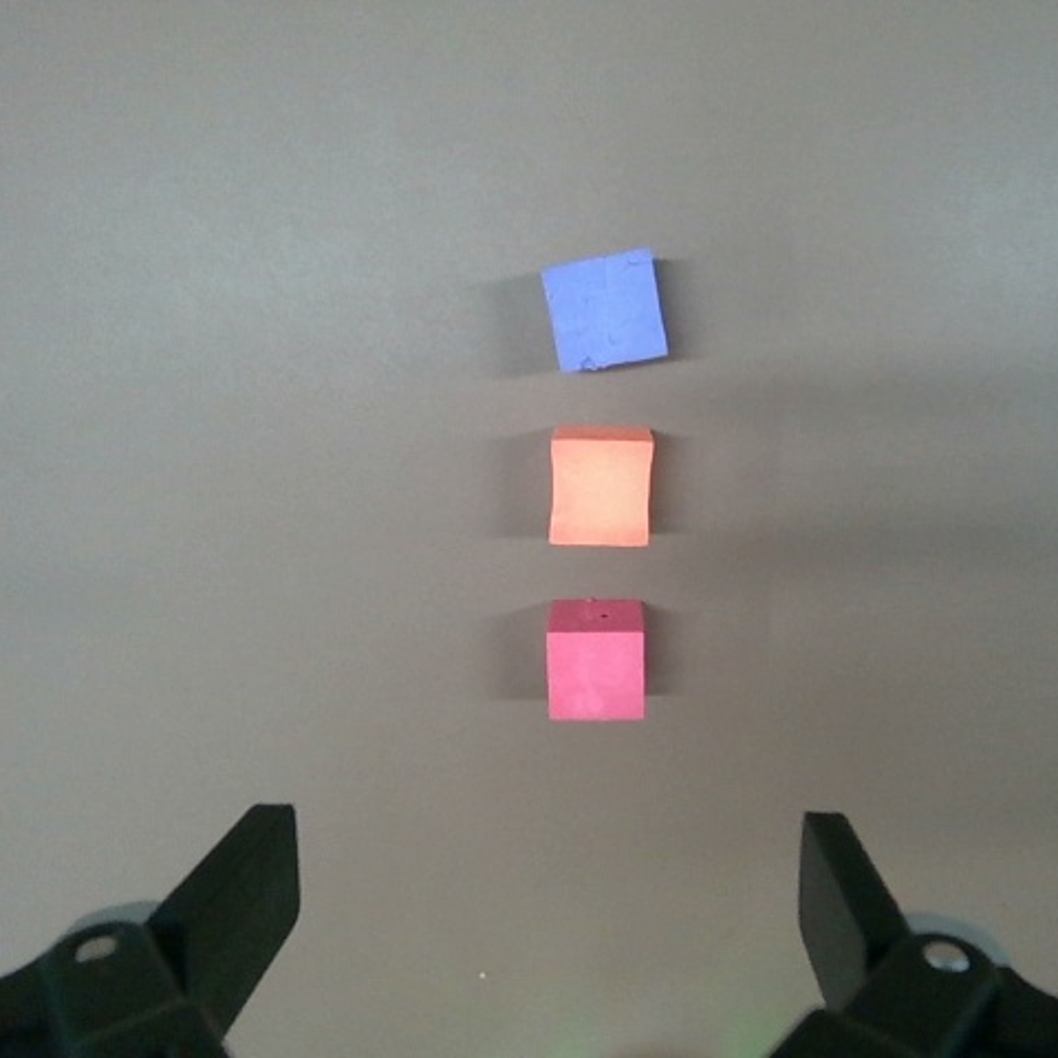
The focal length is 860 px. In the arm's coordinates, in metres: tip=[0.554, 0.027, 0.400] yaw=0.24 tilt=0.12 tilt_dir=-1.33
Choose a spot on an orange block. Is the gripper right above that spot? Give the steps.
Orange block: at (600, 461)
Where the gripper would land: (586, 521)
Offset right in the image ≈ 0.009 m
Offset up in the image ≈ 0.036 m
Image right, in the arm's axes = (cos(yaw), sin(yaw)) = (cos(0.24), sin(0.24)) = (0.971, 0.238)
Image up, in the arm's axes = (-sin(yaw), cos(yaw)) = (-0.238, 0.971)
Move = offset right × image right + offset up × image up = 0.009 × (0.971, 0.238) + 0.036 × (-0.238, 0.971) = (0.000, 0.037) m
Target = tip + move = (0.554, 0.027) + (0.000, 0.037) = (0.554, 0.064) m
Distance to move = √(0.000² + 0.037²) = 0.037 m
Lined up (within 0.02 m)? 0.037 ≥ 0.02, so no
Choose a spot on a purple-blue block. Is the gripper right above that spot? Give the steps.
Purple-blue block: at (605, 307)
Where the gripper would land: (586, 521)
Offset right in the image ≈ 0.013 m
Offset up in the image ≈ 0.122 m
Image right, in the arm's axes = (cos(yaw), sin(yaw)) = (cos(0.24), sin(0.24)) = (0.971, 0.238)
Image up, in the arm's axes = (-sin(yaw), cos(yaw)) = (-0.238, 0.971)
Move = offset right × image right + offset up × image up = 0.013 × (0.971, 0.238) + 0.122 × (-0.238, 0.971) = (-0.016, 0.122) m
Target = tip + move = (0.554, 0.027) + (-0.016, 0.122) = (0.538, 0.149) m
Distance to move = √((-0.016)² + 0.122²) = 0.123 m
Lined up (within 0.02 m)? 0.123 ≥ 0.02, so no
